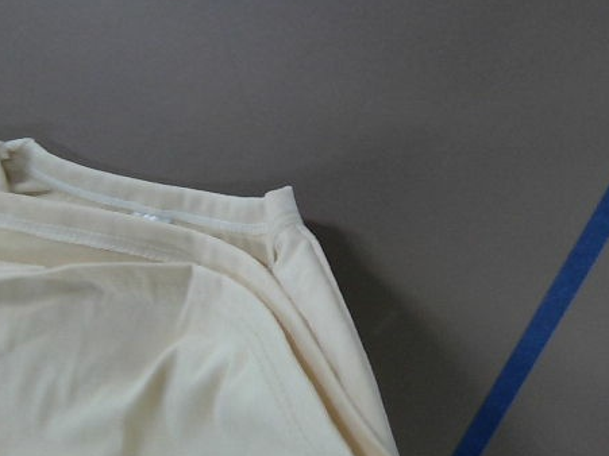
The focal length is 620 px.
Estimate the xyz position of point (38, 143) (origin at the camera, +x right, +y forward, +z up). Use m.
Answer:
(-0.130, 0.306, 0.041)

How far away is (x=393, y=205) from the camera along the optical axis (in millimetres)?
270

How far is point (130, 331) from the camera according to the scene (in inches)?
11.15

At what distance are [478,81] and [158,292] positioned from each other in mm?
166

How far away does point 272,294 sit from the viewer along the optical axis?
0.863 ft

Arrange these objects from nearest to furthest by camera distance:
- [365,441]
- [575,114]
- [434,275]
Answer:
1. [365,441]
2. [575,114]
3. [434,275]

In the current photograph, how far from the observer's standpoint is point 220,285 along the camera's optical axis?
0.271 meters

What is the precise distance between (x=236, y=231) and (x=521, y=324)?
128 mm

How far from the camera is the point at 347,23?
0.265 meters

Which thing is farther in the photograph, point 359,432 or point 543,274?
point 543,274

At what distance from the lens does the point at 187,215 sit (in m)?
0.285

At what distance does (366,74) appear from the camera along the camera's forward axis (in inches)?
10.46

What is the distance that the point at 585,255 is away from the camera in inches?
10.02

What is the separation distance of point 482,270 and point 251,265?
9.8 cm

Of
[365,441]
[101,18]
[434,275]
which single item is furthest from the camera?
[101,18]

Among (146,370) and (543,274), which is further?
(146,370)

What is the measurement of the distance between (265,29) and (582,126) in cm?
14.0

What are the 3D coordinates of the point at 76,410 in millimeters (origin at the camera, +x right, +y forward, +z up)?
(-102, 286, -82)

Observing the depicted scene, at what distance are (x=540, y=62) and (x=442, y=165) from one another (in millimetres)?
57

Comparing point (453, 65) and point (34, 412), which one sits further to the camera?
point (34, 412)

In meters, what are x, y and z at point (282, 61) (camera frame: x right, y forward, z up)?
(-0.010, 0.273, 0.074)

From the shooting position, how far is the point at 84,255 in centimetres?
28.7

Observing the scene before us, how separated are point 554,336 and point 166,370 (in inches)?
6.55
